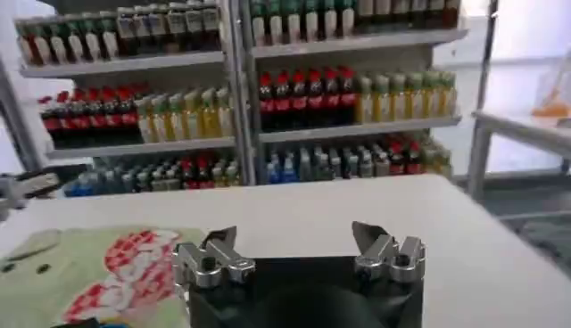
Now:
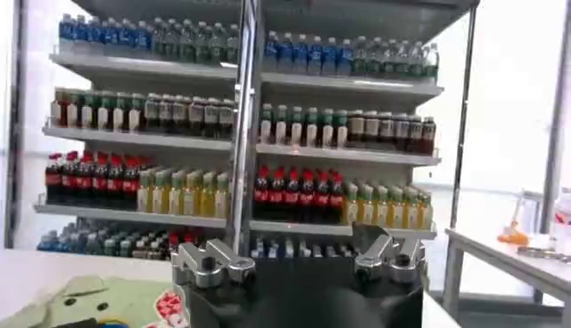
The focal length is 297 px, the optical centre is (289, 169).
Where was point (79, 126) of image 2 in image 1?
[56, 61]
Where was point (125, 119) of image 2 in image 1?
[101, 45]
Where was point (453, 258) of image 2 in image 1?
[480, 142]
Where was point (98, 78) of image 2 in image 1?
[58, 1]
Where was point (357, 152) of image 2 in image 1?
[367, 39]
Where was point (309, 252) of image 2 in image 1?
[325, 157]
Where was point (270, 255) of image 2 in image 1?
[286, 166]
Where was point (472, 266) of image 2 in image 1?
[500, 147]
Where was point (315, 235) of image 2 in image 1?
[330, 139]
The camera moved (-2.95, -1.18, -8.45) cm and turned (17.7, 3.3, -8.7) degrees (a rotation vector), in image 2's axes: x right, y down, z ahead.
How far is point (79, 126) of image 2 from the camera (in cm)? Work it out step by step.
In image 1: (56, 61)
Lens distortion: small
Corrected for the turn = (56, 61) rotated by (-17.7, -3.3, 8.7) degrees = (59, 121)
Shift in x = 59 - 79 = -20 px
Pixels from centre = 59 - 289 = -230 px
Depth = (focal length * move right - pixels from centre * move ahead) / shift = (297 * (-2.95) - (-230) * (-8.45)) / (-20) = (-876.15 - 1943.5) / (-20) = -2819.65 / (-20) = 141.0 cm
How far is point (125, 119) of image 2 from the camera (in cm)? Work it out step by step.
In image 1: (101, 45)
Lens distortion: small
Corrected for the turn = (101, 45) rotated by (-17.7, -3.3, 8.7) degrees = (108, 114)
Shift in x = 108 - 125 = -17 px
Pixels from centre = 108 - 289 = -181 px
Depth = (focal length * move right - pixels from centre * move ahead) / shift = (297 * (-2.95) - (-181) * (-8.45)) / (-17) = (-876.15 - 1529.45) / (-17) = -2405.6 / (-17) = 141.5 cm
